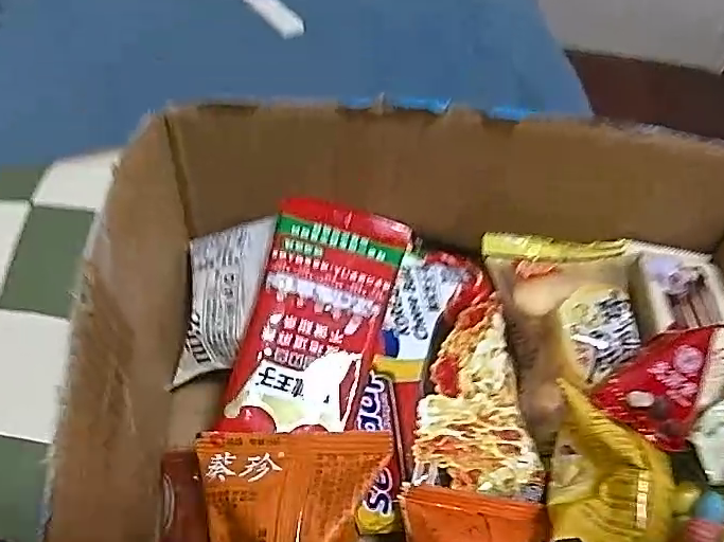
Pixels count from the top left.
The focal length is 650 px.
If the instant noodle pack were nudged slightly leftward in the image, would it get farther sideways from the red-and-green packet at (x=315, y=317)?
=> No
Which direction, left or right in the image, do you nudge the red-and-green packet at (x=315, y=317) to move it nearer the instant noodle pack?
=> Right
